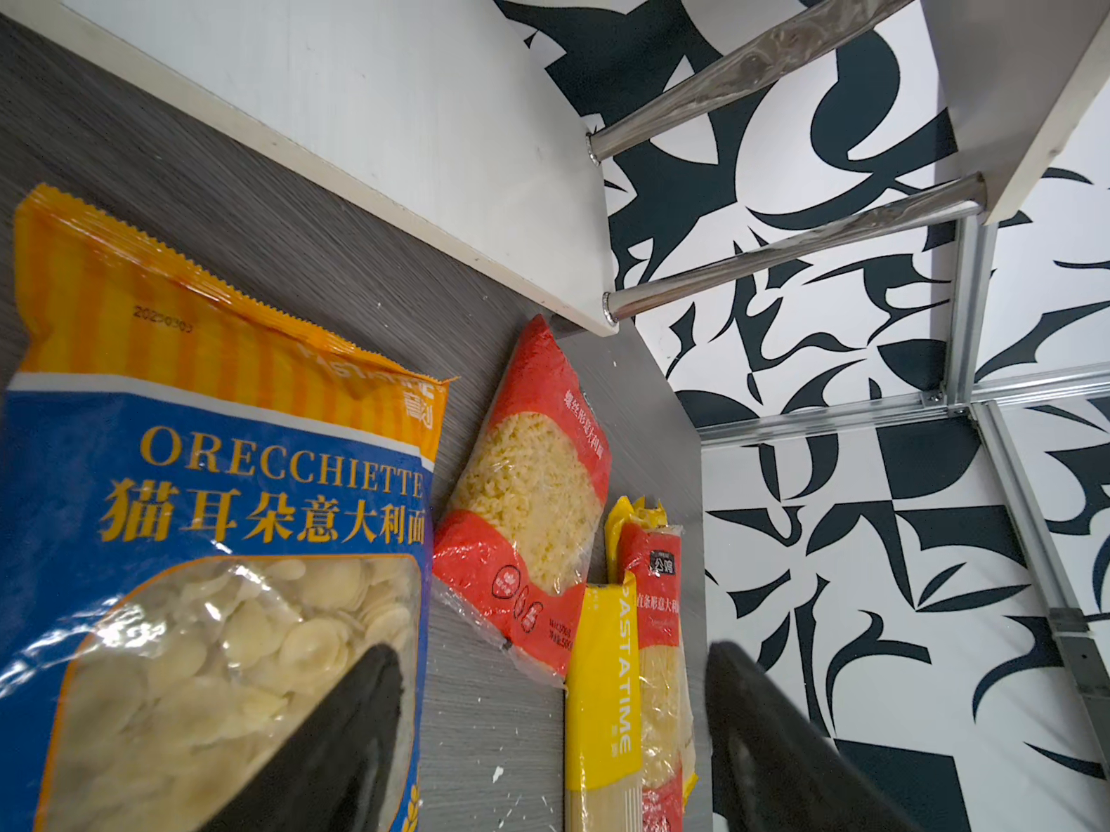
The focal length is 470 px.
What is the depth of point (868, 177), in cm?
53.9
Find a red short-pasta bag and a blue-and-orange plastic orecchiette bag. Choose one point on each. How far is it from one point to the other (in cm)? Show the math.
Red short-pasta bag: at (529, 496), depth ~ 32.7 cm
Blue-and-orange plastic orecchiette bag: at (197, 554), depth ~ 14.4 cm
Gap in the image plane ~ 9.8 cm
Depth gap = 32.7 - 14.4 = 18.3 cm
Straight-line distance = sqrt(gap in the image plane**2 + depth gap**2) = sqrt(9.8**2 + 18.3**2) = 20.8 cm
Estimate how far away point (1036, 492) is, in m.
0.686
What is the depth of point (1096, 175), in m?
0.494
